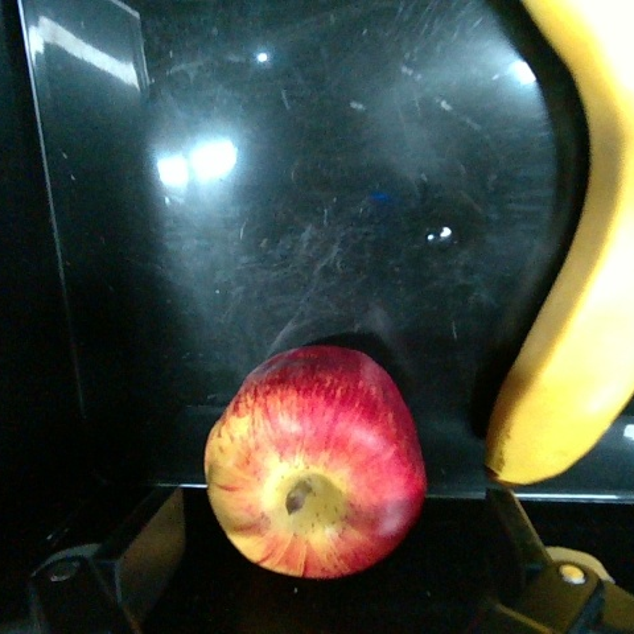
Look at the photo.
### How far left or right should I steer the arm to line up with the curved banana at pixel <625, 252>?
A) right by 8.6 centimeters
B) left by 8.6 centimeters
A

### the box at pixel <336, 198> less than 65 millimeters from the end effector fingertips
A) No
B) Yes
A

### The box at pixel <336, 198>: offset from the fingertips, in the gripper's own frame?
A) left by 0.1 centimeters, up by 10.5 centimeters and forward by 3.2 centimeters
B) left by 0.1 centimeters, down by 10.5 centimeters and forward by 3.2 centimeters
A

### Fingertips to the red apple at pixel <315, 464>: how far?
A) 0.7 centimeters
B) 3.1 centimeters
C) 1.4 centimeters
B

